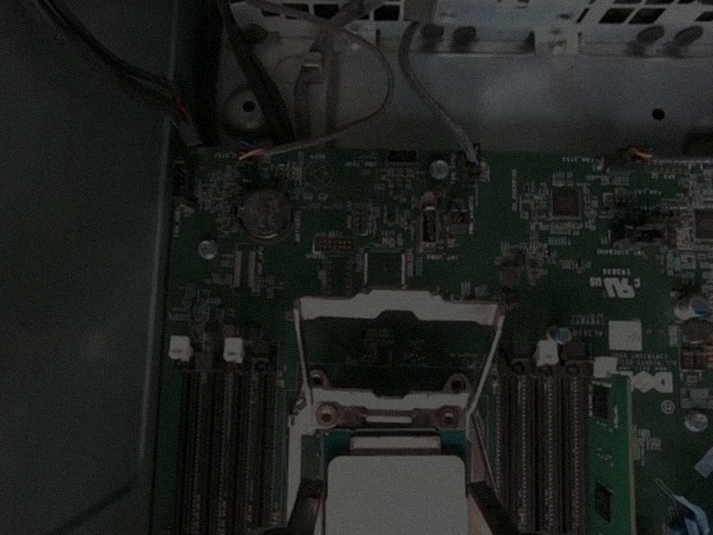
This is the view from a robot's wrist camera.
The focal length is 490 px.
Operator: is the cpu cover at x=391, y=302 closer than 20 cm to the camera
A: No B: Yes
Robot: B
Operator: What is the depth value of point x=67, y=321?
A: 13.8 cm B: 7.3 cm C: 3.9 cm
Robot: A
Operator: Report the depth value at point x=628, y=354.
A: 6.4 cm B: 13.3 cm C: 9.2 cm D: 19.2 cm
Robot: D
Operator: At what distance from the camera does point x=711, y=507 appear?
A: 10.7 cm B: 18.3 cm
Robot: B
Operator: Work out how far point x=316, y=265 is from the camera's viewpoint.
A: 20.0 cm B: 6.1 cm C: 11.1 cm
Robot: A
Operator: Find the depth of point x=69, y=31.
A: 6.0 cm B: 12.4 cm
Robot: B
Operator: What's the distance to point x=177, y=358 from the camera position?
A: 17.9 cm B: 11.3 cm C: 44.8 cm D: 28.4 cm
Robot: A
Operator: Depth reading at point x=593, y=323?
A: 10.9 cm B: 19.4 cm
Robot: B
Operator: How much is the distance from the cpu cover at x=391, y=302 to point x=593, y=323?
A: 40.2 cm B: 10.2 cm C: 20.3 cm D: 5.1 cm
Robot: B
